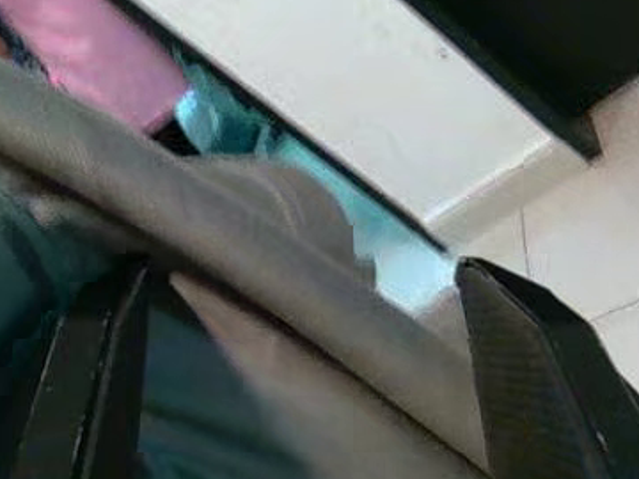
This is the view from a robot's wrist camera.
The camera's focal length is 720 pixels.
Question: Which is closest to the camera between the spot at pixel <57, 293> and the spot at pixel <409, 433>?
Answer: The spot at pixel <57, 293>.

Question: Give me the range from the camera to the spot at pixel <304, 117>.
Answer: About 1067mm.

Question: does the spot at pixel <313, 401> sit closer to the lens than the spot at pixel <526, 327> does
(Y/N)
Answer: N.

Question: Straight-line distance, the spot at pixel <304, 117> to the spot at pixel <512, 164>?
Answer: About 306mm.

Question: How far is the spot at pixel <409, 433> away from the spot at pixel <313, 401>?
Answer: About 17mm.

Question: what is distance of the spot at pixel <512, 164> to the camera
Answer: About 1058mm.

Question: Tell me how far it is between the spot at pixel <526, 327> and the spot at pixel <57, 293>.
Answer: About 62mm.

